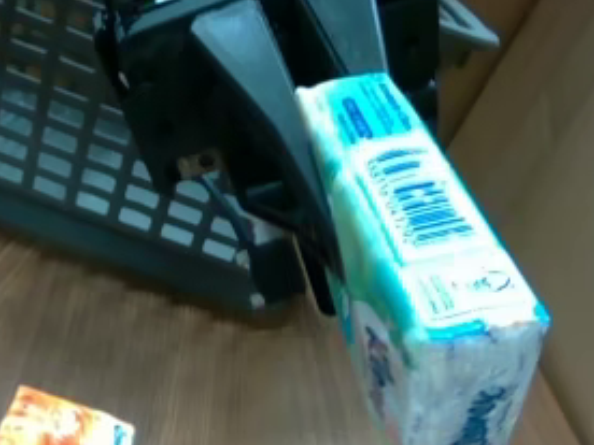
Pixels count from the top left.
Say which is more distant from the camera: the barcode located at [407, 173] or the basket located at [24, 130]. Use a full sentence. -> Comparing the barcode located at [407, 173] with the basket located at [24, 130], the object at greater depth is the basket.
